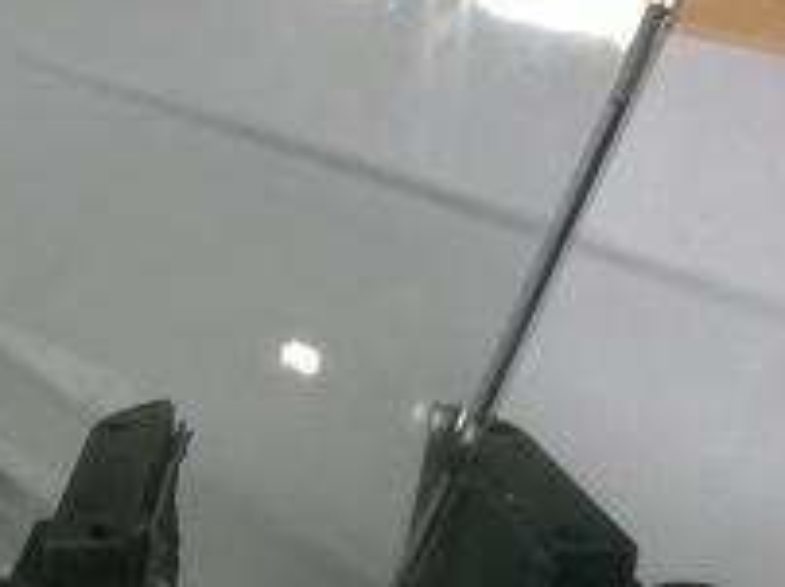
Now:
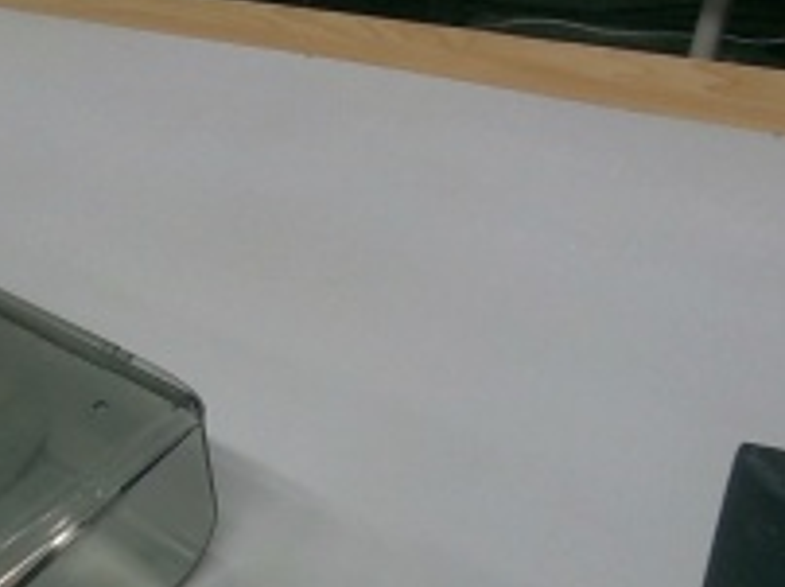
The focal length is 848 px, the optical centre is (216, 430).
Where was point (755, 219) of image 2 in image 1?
out of view
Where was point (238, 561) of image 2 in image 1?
out of view
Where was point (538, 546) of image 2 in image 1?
out of view
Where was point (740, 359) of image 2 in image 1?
out of view
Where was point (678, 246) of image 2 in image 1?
out of view
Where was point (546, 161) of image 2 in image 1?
out of view
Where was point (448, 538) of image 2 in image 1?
out of view
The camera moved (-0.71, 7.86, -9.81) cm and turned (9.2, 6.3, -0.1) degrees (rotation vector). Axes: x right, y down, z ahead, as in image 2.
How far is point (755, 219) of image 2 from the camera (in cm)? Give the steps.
In image 1: out of view, so can't triangulate
Depth ≈ 27.4 cm
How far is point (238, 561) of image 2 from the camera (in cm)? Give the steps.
In image 1: out of view, so can't triangulate
Depth ≈ 20.7 cm
